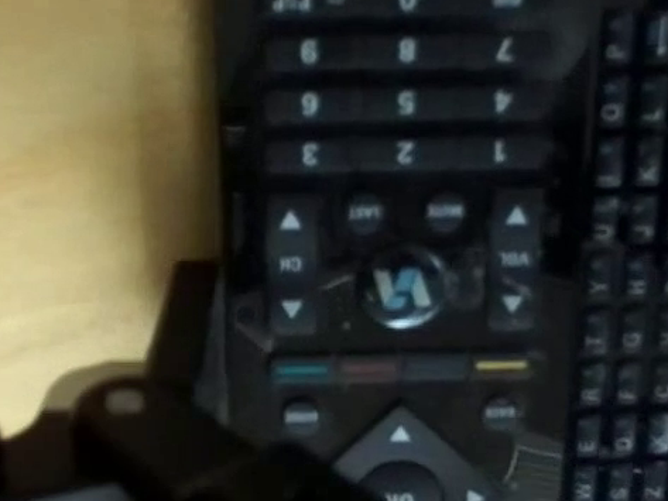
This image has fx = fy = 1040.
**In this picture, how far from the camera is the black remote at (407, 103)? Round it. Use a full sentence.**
The z-distance from the camera to the black remote at (407, 103) is 15 centimetres.

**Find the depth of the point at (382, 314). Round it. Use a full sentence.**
The camera is separated from the point at (382, 314) by 16 centimetres.

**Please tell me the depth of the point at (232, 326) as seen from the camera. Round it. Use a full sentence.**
The point at (232, 326) sits 16 centimetres from the camera.

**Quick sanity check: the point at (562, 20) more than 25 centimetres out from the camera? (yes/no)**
no

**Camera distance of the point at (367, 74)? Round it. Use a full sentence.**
The depth of the point at (367, 74) is 15 centimetres.

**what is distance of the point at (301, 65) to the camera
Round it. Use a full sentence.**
In this image, the depth of the point at (301, 65) is roughly 14 centimetres.

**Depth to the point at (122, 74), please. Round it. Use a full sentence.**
The camera sees the point at (122, 74) at a depth of 15 centimetres.

